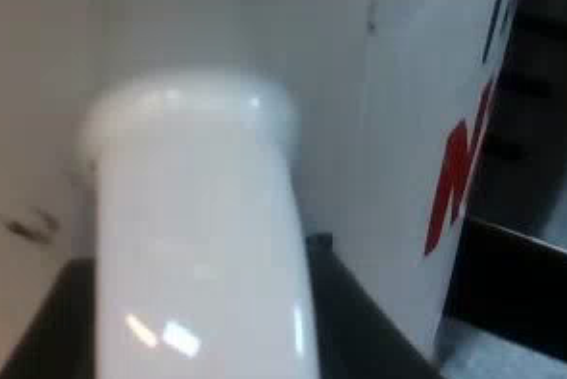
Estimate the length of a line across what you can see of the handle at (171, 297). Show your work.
Actual size ≈ 1.6 cm
Endpoints: (97, 301), (308, 290)
Size in pixels = √((308 − 97)² + (301 − 290)²) = 211 px
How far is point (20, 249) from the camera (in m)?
0.121
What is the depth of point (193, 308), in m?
0.085
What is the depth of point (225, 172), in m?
0.094
